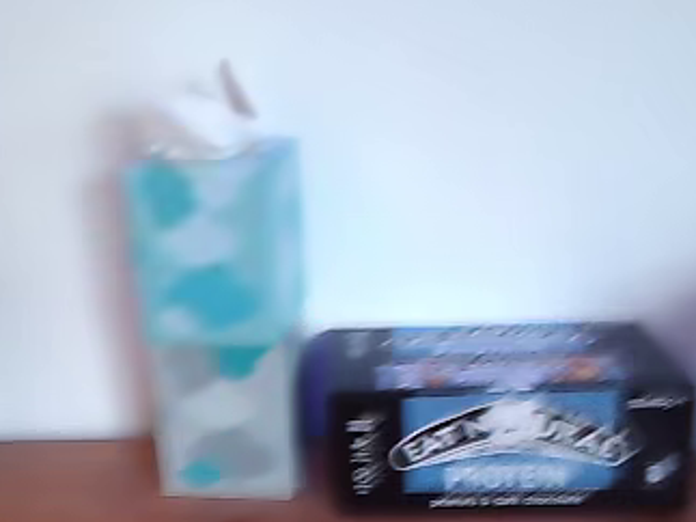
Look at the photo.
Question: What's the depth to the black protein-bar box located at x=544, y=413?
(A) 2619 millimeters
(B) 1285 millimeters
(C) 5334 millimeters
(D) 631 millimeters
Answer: D

